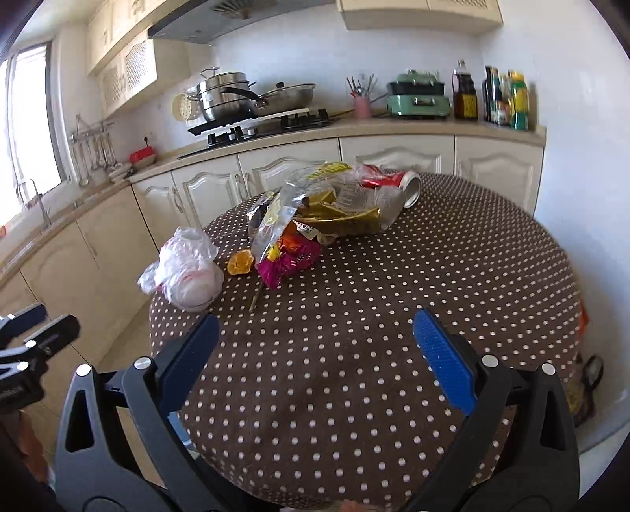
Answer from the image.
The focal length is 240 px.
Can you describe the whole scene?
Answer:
A table with a brown and white dotted tablecloth stands in a kitchen, holding crumpled wrappers, a white plastic bag and a red and white can. Behind it are cream cabinets and a counter with pots on a stove, a green appliance and several bottles, with a window on the left. Dark gripper jaws, some with blue pads, reach in from the bottom of the view.
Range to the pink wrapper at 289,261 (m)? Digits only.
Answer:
0.246
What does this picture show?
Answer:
A kitchen with a round table covered in a brown polka-dot cloth, with a pile of wrappers and other litter on it and gripper jaws in the foreground.
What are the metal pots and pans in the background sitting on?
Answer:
They are on the stove.
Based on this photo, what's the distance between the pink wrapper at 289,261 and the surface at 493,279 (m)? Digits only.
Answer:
0.211
